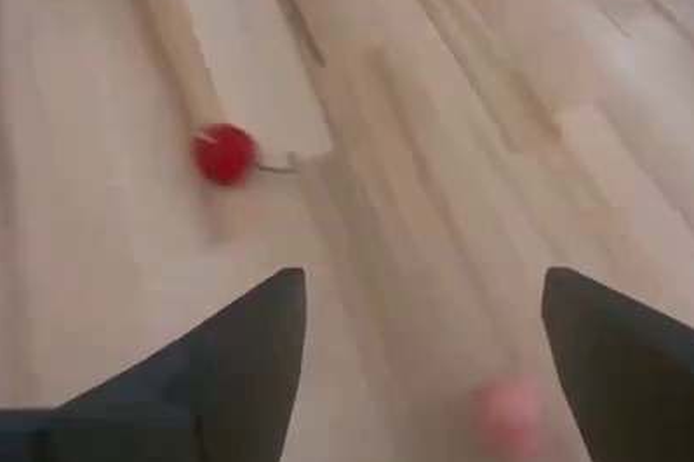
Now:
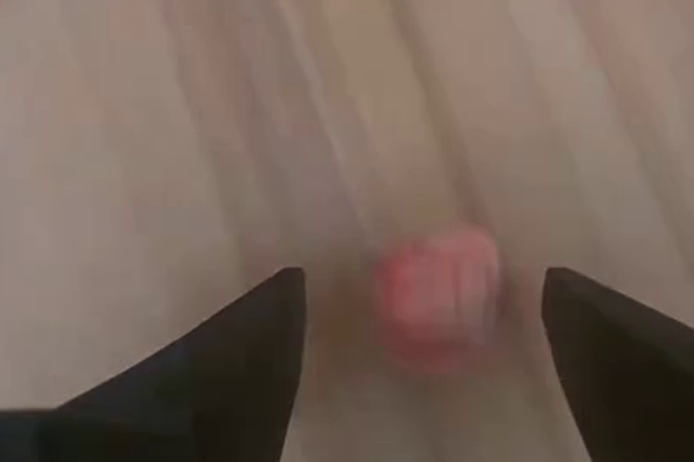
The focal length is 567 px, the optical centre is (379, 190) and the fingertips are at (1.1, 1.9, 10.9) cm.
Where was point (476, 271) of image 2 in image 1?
[528, 403]
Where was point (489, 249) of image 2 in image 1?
[533, 391]
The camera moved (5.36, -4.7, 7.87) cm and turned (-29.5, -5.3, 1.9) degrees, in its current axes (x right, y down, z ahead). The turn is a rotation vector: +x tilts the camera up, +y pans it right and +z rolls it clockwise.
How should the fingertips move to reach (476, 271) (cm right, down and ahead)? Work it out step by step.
Same point in image 1: (528, 403)
Lens distortion: small
Without the rotation = (528, 403) rotated by (29.5, 5.3, -1.9) degrees = (579, 97)
Shift in y = 97 - 271 = -174 px
Pixels from centre = 97 - 190 = -93 px
Depth = (focal length * move down - pixels from centre * move ahead) / shift = (567 * (-4.7) - (-93) * 7.87) / (-174) = (-2664.9 - (-731.91)) / (-174) = -1932.99 / (-174) = 11.1 cm
Right of the camera = (x - centre x) * depth / focal length = (476 - 379) * 11.1 / 567 = 1.9 cm
Down from the camera = (y - centre y) * depth / focal length = (271 - 190) * 11.1 / 567 = 1.6 cm
Offset = (right, down, depth) - fingertips = (1.9, 1.6, 11.1) - (1.1, 1.9, 10.9) = (0.8, -0.3, 0.2) cm
If I closed now, would that point be between the fingertips? yes
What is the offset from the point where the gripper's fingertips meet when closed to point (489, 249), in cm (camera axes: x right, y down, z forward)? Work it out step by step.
Same point in image 1: (533, 391)
Lens distortion: small
Without the rotation = (533, 391) rotated by (29.5, 5.3, -1.9) degrees = (586, 85)
Shift in y = 85 - 249 = -164 px
Pixels from centre = 85 - 190 = -105 px
Depth = (focal length * move down - pixels from centre * move ahead) / shift = (567 * (-4.7) - (-105) * 7.87) / (-164) = (-2664.9 - (-826.35)) / (-164) = -1838.55 / (-164) = 11.2 cm
Right of the camera = (x - centre x) * depth / focal length = (489 - 379) * 11.2 / 567 = 2.2 cm
Down from the camera = (y - centre y) * depth / focal length = (249 - 190) * 11.2 / 567 = 1.2 cm
Offset = (right, down, depth) - fingertips = (2.2, 1.2, 11.2) - (1.1, 1.9, 10.9) = (1.1, -0.7, 0.3) cm
If I closed now, would that point be between the fingertips? maybe
